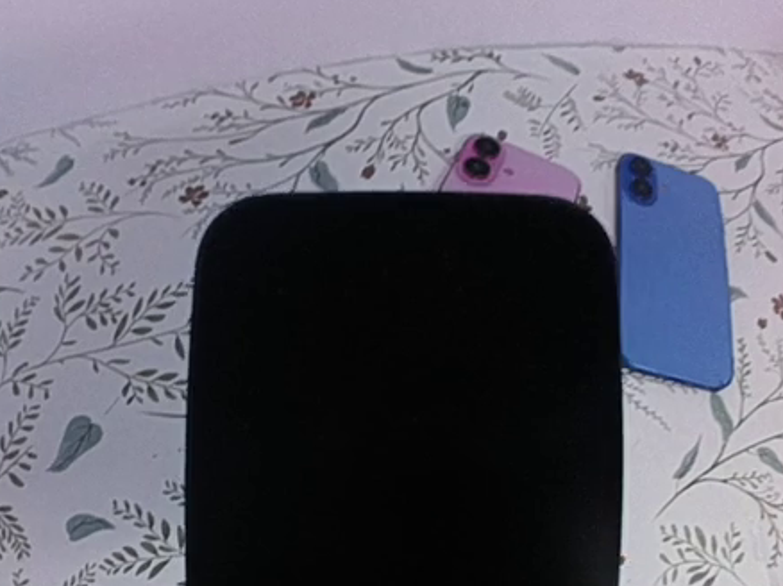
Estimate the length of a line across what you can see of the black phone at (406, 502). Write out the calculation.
True size ≈ 6.9 cm
Edge pixels: (186, 502), (619, 502)
Size in the image = 619 - 186 = 433 px
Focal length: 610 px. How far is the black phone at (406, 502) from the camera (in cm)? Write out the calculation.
Distance = focal length · true size / size in the image = 610 · 6.9 / 433 = 9.7 cm
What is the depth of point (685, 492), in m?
0.270
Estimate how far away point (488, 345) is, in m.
0.094
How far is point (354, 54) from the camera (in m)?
0.354
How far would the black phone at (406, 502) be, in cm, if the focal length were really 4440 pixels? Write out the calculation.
Distance = focal length · true size / size in the image = 4440 · 6.9 / 433 = 70.8 cm
